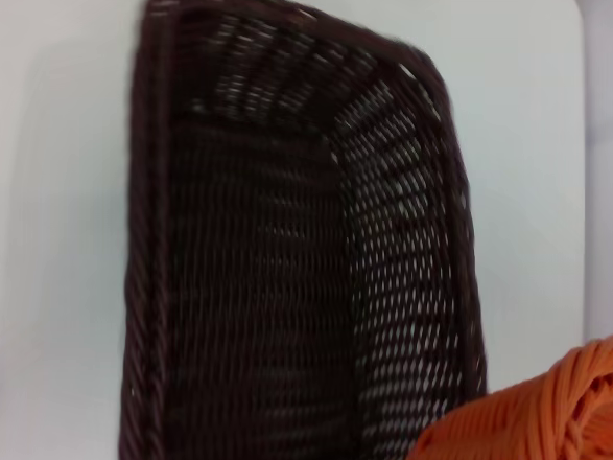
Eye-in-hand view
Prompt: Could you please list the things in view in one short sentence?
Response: There is a dark brown woven basket and part of an orange woven object on a white surface.

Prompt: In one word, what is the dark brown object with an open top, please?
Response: Basket

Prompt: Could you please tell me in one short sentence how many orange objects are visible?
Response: There is one orange object visible.

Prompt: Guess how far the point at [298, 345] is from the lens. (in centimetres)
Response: 39.0 centimeters

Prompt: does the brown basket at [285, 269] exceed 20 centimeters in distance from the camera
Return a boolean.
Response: true

